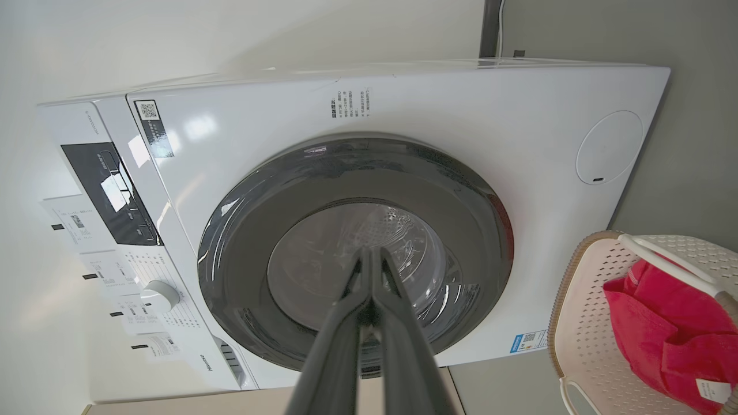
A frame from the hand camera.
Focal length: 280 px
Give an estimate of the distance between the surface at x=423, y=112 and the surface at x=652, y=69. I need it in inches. 11.3 inches
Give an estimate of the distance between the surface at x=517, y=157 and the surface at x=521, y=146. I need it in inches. 0.6 inches
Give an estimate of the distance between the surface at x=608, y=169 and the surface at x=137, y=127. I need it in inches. 24.3 inches
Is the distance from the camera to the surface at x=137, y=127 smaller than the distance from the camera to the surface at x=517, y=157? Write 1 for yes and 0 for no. 1
